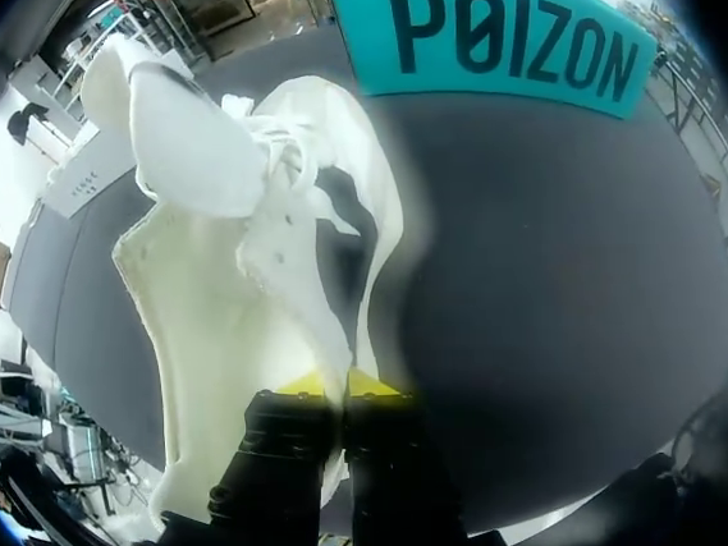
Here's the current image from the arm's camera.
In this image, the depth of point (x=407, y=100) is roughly 0.24 m.
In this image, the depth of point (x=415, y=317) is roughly 0.17 m.
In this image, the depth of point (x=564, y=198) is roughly 0.18 m.
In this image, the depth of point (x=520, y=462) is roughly 0.12 m.
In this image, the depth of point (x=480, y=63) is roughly 0.19 m.
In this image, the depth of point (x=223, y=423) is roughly 0.14 m.
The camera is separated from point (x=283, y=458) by 0.06 m.
